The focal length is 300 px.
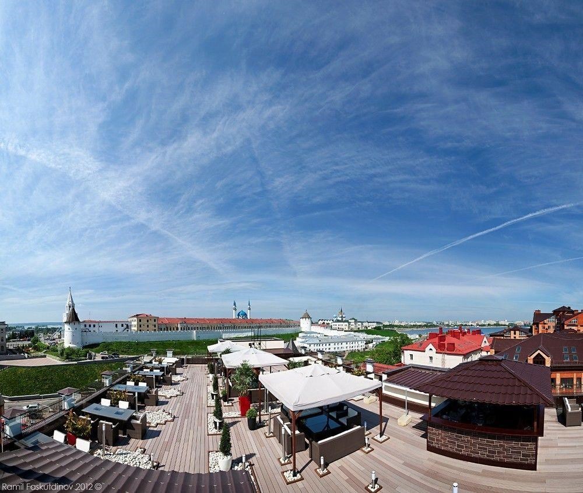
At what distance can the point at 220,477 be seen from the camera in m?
4.77

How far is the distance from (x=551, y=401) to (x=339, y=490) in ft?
15.9

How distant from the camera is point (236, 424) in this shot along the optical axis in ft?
34.3

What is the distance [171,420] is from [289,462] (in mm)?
5220

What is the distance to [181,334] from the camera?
7306 centimetres

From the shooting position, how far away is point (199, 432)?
9688 millimetres

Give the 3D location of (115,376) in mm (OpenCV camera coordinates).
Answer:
(-8979, 6641, 15547)

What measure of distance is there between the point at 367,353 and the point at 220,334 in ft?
132

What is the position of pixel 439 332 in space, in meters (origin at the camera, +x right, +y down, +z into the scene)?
(15.46, 8.93, 31.70)

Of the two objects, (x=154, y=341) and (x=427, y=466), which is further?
(x=154, y=341)

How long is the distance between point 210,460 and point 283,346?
29.8 m

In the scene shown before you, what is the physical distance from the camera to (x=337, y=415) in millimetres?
9375

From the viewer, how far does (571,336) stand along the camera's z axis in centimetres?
1761

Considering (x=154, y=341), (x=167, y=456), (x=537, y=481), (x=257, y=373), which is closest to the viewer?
(x=537, y=481)

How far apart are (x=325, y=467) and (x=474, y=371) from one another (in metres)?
4.57

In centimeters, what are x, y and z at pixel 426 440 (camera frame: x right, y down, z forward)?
(383, 551, 864)

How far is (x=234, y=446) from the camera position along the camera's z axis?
28.3ft

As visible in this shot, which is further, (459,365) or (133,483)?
(459,365)

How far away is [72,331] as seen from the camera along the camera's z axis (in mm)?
62969

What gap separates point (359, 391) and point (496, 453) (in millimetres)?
3331

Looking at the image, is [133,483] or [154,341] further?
[154,341]

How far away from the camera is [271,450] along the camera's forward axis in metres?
8.37

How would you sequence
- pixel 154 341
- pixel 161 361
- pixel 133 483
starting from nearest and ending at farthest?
pixel 133 483 < pixel 161 361 < pixel 154 341
